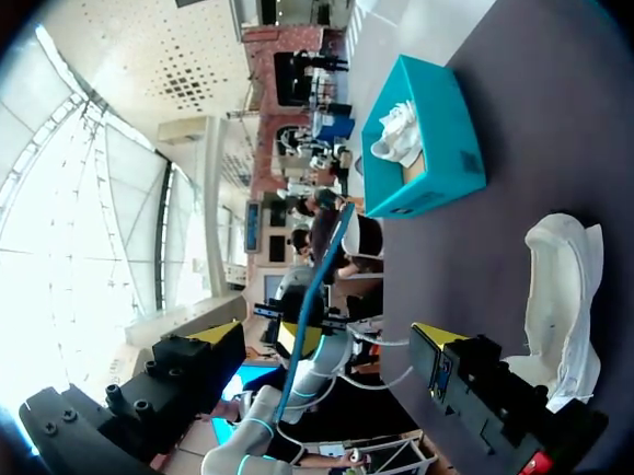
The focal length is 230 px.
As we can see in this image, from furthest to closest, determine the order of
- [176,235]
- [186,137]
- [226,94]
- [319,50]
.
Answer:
[176,235] → [186,137] → [226,94] → [319,50]

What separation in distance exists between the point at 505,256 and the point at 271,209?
6.846 metres

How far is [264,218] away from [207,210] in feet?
6.401

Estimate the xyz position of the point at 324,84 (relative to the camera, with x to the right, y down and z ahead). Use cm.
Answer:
(16.4, -421.7, 536.1)

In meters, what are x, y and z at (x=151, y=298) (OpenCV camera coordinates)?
(-5.320, 1.893, 5.813)

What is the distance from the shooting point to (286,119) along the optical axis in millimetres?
6150

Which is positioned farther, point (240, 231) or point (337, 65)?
point (240, 231)

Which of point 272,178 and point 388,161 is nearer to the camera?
point 388,161

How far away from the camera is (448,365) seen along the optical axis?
66mm

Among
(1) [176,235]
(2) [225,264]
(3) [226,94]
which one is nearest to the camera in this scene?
(3) [226,94]

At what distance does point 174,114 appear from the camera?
19.103ft

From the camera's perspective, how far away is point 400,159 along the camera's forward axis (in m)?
0.610

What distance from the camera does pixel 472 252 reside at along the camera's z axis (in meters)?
0.383

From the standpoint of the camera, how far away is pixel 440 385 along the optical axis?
0.069 metres

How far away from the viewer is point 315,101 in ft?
18.073

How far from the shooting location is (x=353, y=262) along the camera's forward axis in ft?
6.587

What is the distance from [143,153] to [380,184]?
8374 mm

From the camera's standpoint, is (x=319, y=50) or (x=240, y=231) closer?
(x=319, y=50)

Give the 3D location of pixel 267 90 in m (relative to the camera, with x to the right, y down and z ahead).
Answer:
(-1.451, -4.212, 5.533)

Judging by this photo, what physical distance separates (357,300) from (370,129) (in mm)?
1951

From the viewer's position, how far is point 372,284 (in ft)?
8.050

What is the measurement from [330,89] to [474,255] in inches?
261.61

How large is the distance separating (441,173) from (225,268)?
8.222 meters
